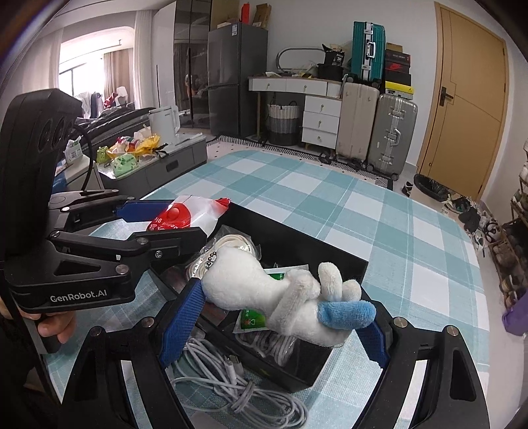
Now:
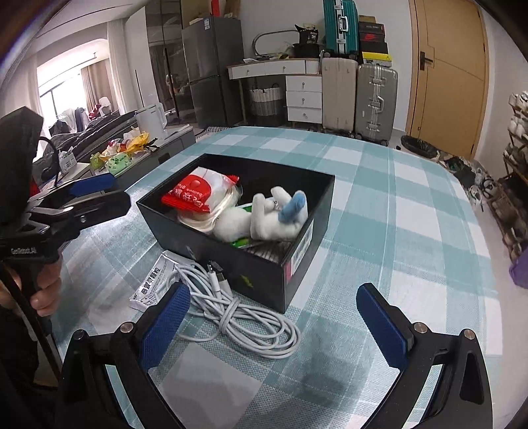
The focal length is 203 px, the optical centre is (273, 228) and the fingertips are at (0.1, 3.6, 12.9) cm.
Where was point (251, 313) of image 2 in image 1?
[264, 395]
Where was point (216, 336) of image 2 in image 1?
[226, 408]
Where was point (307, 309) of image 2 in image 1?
[317, 389]
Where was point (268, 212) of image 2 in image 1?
[305, 302]
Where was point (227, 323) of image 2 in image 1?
[241, 409]
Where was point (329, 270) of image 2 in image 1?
[341, 352]
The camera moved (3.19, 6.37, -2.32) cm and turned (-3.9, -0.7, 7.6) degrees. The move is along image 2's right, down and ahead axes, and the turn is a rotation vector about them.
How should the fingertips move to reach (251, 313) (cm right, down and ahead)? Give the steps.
Match in image 1: (264, 395)
Lens distortion: too large to triangulate
Depth: about 16.9 cm
Right of the camera: about -1.9 cm
Down from the camera: about 7.6 cm
Offset = (right, down, depth) - fingertips = (-1.9, 7.6, 16.9) - (0.1, 3.6, 12.9) = (-2.0, 4.0, 4.0) cm
Between the fingers? no
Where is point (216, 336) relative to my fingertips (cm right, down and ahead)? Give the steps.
Match in image 1: (226, 408)
Lens distortion: too large to triangulate
Depth: about 16.5 cm
Right of the camera: about -5.3 cm
Down from the camera: about 10.0 cm
Offset = (right, down, depth) - fingertips = (-5.3, 10.0, 16.5) - (0.1, 3.6, 12.9) = (-5.4, 6.4, 3.6) cm
Between the fingers? no
